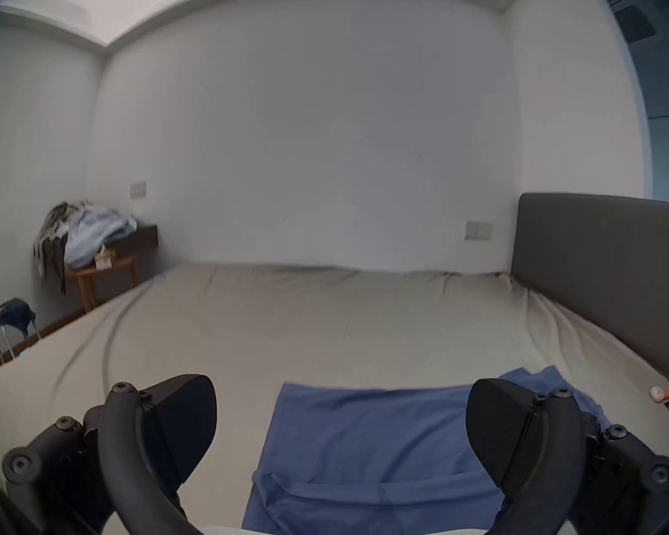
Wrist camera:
Prompt: Report the depth value at point (x=444, y=246). Measure in cm. Leave out the unit.
Response: 127.9

Prompt: How far would I have to move to get from point (x=340, y=311) to point (x=219, y=209) in a straight line, in cm? Leave out the unit.
Response: 96.5

Prompt: hey which is further back, point (x=367, y=410) or point (x=219, y=209)
Response: point (x=219, y=209)

